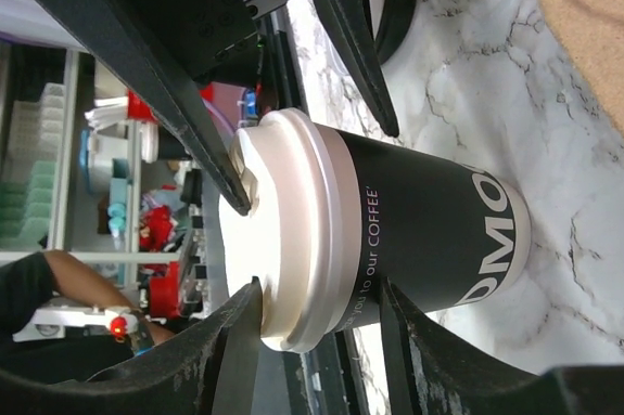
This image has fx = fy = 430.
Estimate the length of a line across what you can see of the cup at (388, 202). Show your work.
Physical size ≈ 12.0 cm
Endpoints: (225, 250), (488, 173)
Apparent size = √((488 − 225)² + (250 − 173)²) = 274 px
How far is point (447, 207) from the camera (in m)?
0.161
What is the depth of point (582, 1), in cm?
9.3
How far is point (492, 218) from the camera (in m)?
0.173
